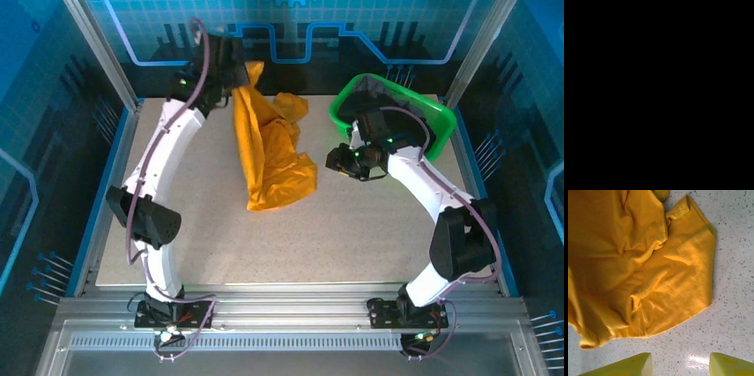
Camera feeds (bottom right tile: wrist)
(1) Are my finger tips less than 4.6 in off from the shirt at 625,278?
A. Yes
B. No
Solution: B
